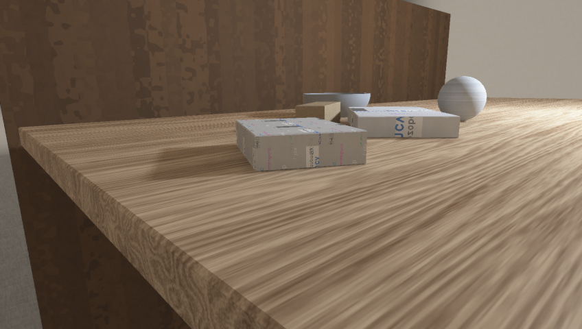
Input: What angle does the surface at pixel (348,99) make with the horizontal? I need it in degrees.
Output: 79 deg
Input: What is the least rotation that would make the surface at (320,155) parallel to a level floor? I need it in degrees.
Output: 90 deg
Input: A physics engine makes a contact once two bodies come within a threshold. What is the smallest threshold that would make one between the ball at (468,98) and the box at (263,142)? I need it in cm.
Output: 28.5 centimeters
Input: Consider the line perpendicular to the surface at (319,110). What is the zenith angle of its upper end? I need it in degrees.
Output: 90 deg
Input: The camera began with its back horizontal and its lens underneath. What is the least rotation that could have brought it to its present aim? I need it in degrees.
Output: 77 deg
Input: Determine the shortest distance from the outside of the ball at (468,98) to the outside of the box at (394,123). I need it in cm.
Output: 3.6 centimeters
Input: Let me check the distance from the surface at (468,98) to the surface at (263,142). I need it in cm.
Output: 41.6 centimeters
